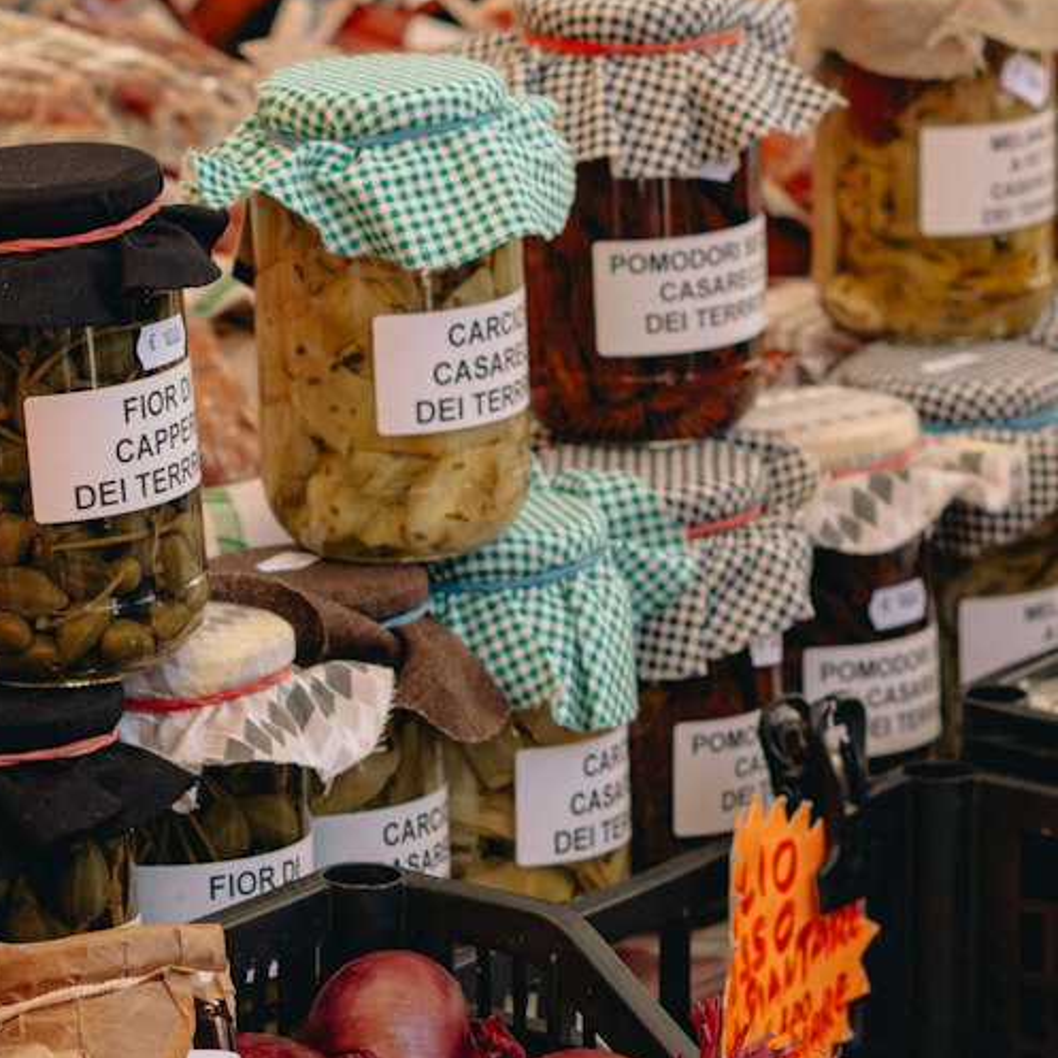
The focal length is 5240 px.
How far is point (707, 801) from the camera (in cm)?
169.0
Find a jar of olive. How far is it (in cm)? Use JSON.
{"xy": [45, 403], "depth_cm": 142.2}
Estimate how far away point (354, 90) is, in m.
1.526
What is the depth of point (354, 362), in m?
1.537
